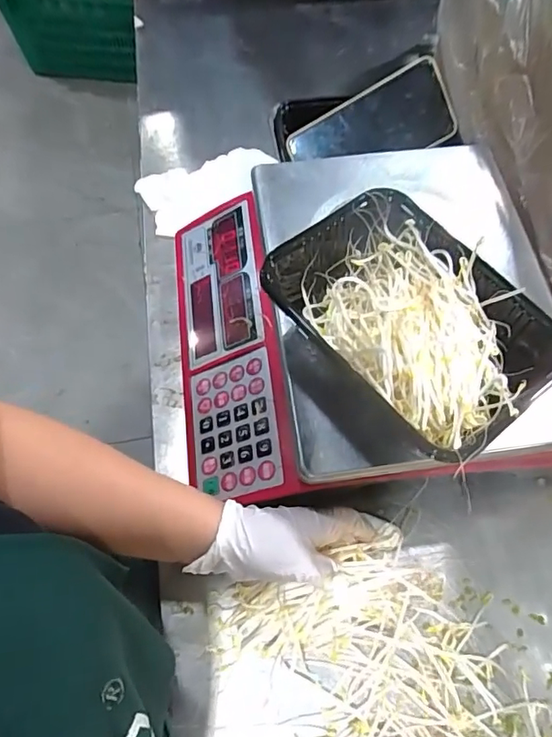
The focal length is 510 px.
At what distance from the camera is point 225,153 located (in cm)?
64.8

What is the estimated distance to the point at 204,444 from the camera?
41.8cm

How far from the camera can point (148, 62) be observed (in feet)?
2.486

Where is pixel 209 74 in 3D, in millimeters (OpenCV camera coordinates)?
(-86, -379, 735)

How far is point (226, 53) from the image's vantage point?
750 mm

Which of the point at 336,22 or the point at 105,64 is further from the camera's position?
the point at 105,64

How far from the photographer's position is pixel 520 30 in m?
0.470

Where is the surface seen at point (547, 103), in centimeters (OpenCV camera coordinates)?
(22.3, -21.1, 43.9)

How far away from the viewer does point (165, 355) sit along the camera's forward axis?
20.38 inches

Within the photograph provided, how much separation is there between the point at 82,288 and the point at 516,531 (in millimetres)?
1545

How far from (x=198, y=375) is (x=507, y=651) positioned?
339 millimetres

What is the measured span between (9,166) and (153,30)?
49.94 inches

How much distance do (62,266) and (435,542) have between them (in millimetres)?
1623

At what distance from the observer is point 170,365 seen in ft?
1.676

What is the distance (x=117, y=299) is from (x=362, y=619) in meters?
1.422

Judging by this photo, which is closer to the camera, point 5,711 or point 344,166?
point 5,711

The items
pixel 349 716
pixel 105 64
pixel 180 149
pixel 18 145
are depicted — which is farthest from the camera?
pixel 105 64

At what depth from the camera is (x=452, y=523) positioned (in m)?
0.419

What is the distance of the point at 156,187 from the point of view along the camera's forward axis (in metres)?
0.622

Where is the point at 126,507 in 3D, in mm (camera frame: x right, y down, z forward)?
(-102, 97, 343)

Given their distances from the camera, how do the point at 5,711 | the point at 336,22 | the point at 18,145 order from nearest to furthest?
the point at 5,711 → the point at 336,22 → the point at 18,145

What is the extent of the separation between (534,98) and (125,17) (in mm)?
1847

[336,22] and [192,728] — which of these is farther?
[336,22]
